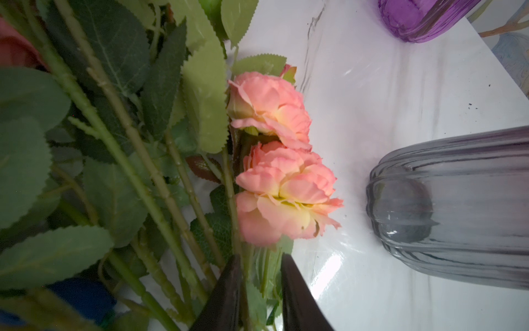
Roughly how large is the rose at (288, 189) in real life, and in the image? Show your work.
True span ≈ 5.5 cm
Edges: (236, 199), (334, 182)
Span in the image = √((334 - 236)² + (199 - 182)²) = 99 px
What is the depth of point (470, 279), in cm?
12.5
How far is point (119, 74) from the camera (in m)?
0.088
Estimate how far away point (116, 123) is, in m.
0.089
